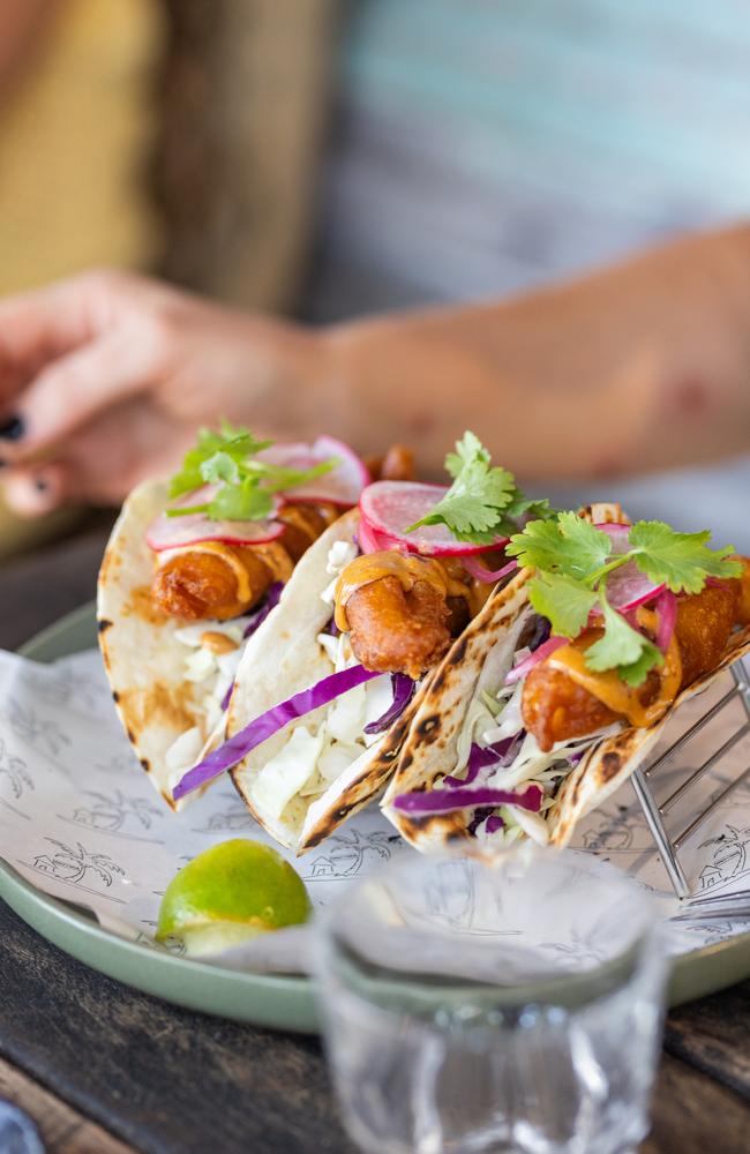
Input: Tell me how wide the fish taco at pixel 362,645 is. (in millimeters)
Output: Approximately 59 mm
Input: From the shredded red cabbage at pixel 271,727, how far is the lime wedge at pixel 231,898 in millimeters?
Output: Approximately 81 mm
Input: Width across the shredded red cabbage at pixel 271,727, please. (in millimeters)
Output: Approximately 7 mm
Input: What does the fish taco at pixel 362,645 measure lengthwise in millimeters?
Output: Approximately 145 mm
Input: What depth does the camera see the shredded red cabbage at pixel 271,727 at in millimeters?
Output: Approximately 669 mm
